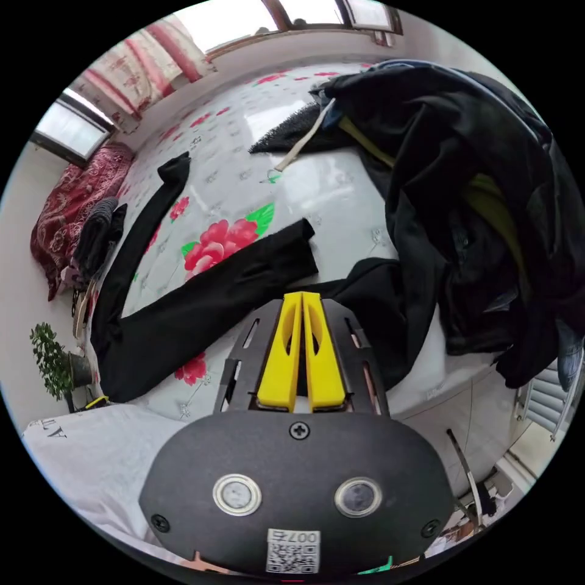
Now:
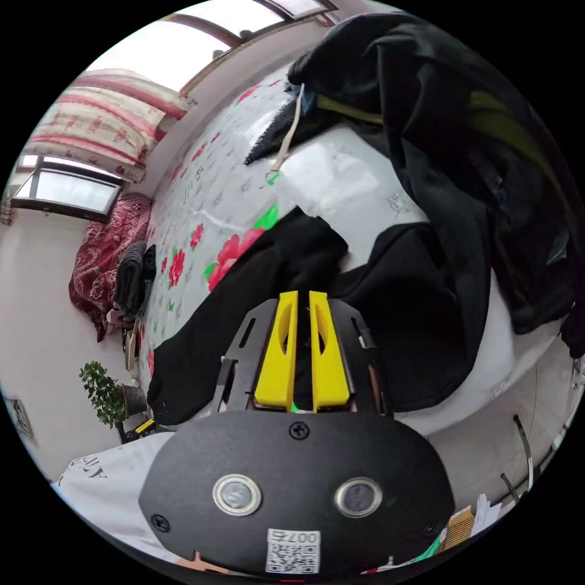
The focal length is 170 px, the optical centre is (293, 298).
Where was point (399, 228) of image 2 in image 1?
[376, 261]
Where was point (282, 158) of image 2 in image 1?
[289, 160]
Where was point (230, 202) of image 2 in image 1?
[224, 185]
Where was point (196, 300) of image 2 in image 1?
[167, 275]
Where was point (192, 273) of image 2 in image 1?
[166, 245]
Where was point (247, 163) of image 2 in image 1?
[251, 151]
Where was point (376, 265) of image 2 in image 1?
[353, 284]
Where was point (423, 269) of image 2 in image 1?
[385, 295]
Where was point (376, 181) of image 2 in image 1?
[365, 212]
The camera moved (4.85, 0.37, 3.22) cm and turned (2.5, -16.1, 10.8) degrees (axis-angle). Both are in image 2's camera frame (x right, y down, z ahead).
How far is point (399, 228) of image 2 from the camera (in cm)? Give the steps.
Same point in image 1: (376, 261)
Lens distortion: too large to triangulate
Depth by eye ≈ 14.9 cm
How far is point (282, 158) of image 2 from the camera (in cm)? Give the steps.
Same point in image 1: (289, 160)
Lens distortion: too large to triangulate
Depth by eye ≈ 31.6 cm
